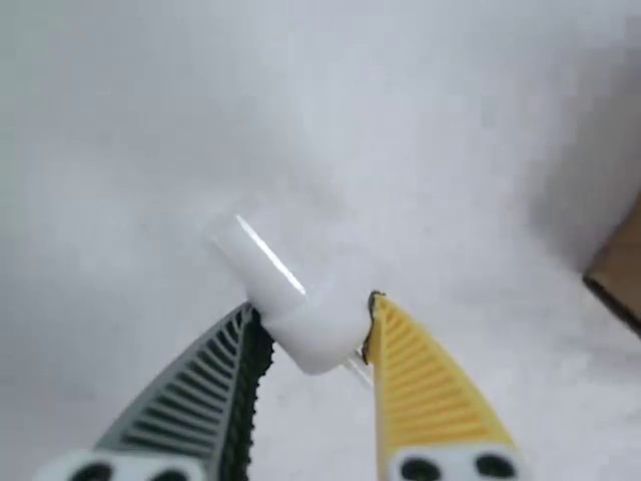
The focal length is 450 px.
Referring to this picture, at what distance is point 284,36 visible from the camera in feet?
0.475

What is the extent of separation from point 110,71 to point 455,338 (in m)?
0.162

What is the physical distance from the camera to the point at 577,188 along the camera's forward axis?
0.167 m

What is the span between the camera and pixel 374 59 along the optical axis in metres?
0.150

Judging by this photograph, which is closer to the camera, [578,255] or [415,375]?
[415,375]

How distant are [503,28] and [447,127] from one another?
3.5cm

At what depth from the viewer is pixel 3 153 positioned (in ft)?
0.515

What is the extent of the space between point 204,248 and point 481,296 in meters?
0.110

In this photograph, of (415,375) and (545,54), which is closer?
(415,375)

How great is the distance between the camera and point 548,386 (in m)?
0.199

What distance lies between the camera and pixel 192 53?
145 millimetres

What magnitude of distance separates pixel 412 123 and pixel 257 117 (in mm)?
53

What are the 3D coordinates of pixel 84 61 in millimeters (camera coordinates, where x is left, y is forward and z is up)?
(77, 146, 59)

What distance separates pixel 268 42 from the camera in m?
0.145

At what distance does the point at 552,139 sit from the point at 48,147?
0.577 ft

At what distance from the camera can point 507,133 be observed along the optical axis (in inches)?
6.28

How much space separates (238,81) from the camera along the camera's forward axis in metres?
0.149

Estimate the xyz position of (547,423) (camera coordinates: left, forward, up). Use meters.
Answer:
(-0.103, 0.208, -0.082)

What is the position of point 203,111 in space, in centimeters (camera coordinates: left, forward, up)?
(4.0, 15.2, 4.4)

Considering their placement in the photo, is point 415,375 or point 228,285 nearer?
point 415,375

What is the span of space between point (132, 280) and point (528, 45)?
16.4 centimetres
